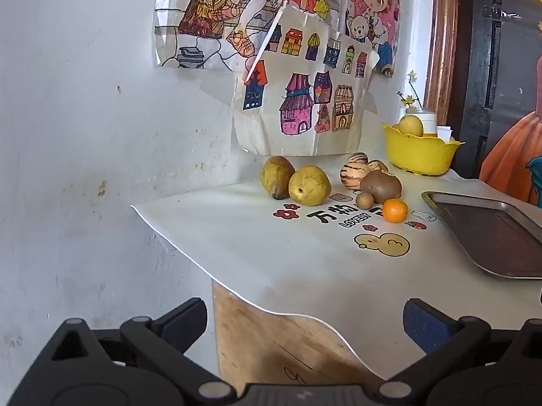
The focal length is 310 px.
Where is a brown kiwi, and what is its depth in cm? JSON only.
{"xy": [380, 185], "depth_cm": 44.9}
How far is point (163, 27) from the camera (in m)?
0.285
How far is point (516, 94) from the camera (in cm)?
76.1
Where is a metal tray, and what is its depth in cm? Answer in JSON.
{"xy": [505, 235], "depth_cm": 40.1}
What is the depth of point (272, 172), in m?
0.421
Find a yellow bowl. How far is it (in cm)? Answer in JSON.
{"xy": [420, 152], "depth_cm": 65.4}
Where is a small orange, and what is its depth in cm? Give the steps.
Location: (395, 210)
Opposite edges: (382, 211), (408, 211)
Apparent span = 408 − 382 = 26 px
Physical span ≈ 3.5 cm
Distance from the camera = focal length × physical span / apparent span = 310 × 3.5 / 26 = 41.7 cm
